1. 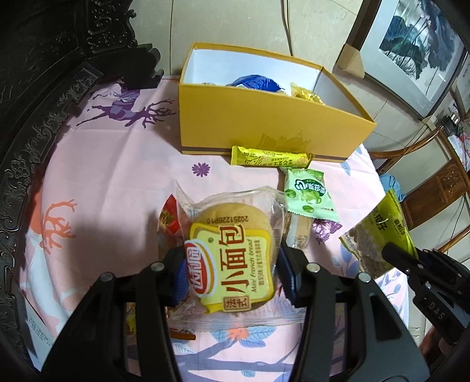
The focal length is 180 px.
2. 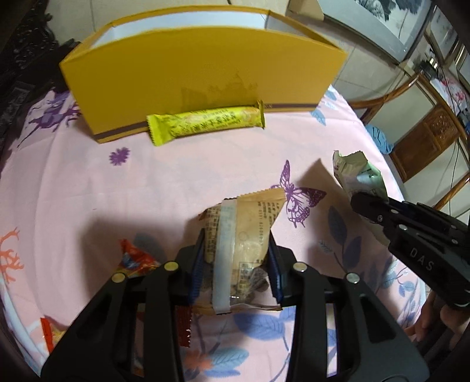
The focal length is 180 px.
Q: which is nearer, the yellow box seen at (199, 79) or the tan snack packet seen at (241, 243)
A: The tan snack packet
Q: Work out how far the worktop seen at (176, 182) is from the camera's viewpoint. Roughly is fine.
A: 170mm
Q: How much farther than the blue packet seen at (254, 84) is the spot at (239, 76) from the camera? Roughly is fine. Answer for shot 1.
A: 61mm
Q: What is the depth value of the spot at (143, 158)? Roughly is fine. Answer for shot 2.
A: 176mm
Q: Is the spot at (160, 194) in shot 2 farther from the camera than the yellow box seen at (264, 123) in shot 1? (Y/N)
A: N
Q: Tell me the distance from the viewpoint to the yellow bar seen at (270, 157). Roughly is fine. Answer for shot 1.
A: 264mm
